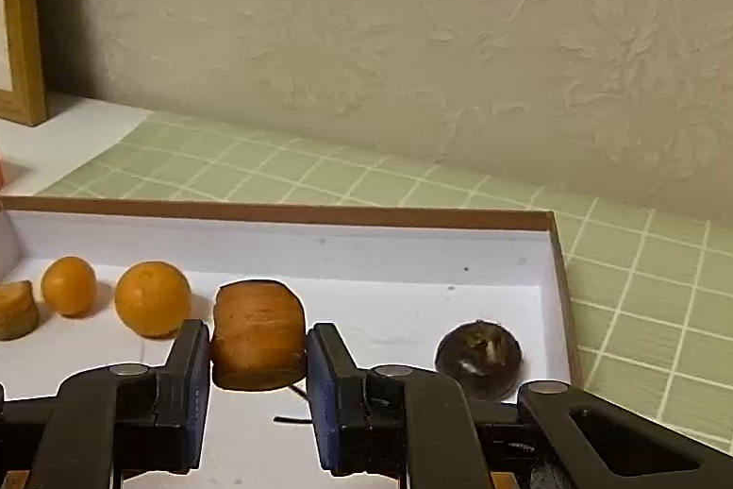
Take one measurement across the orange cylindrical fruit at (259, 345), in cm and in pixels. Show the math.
Real size ≈ 2.3 cm
Edges: (259, 279), (259, 392)
Size in pixels = 392 − 279 = 113 px
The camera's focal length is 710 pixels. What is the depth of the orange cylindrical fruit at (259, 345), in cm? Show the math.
Distance = focal length × real size / size in pixels = 710 × 2.3 / 113 = 14.5 cm
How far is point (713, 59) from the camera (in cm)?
35.4
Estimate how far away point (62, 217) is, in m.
0.410
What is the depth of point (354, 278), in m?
0.371
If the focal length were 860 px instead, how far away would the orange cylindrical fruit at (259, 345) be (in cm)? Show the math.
Distance = focal length × real size / size in pixels = 860 × 2.3 / 113 = 17.5 cm
